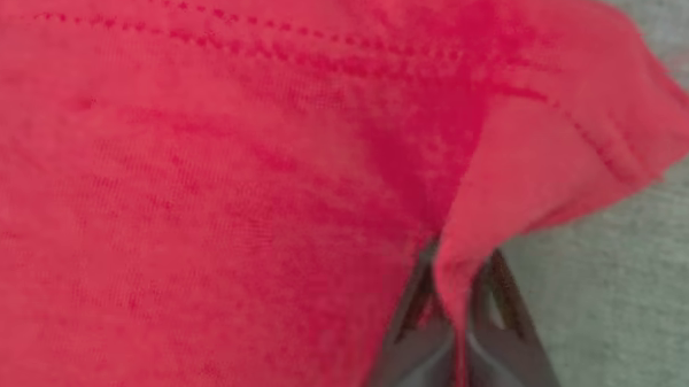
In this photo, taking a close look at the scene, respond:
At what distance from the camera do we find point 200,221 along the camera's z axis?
11.3cm

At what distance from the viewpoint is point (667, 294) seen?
94 millimetres

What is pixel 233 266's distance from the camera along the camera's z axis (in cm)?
11.0

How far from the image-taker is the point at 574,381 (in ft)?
0.32
